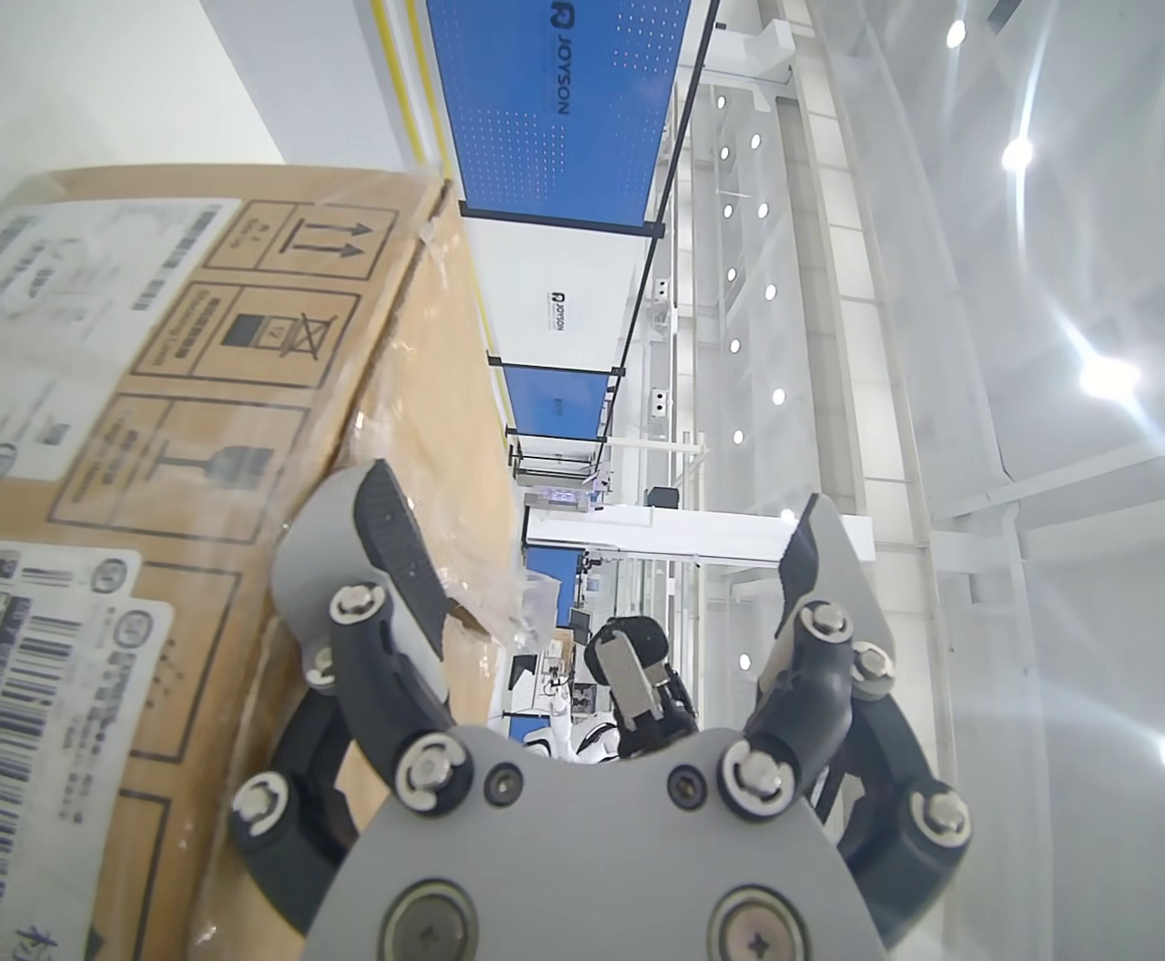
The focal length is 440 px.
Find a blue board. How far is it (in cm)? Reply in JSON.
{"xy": [556, 95], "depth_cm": 168.8}
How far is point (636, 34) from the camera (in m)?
1.467
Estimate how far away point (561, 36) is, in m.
1.494
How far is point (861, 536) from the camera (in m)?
6.750
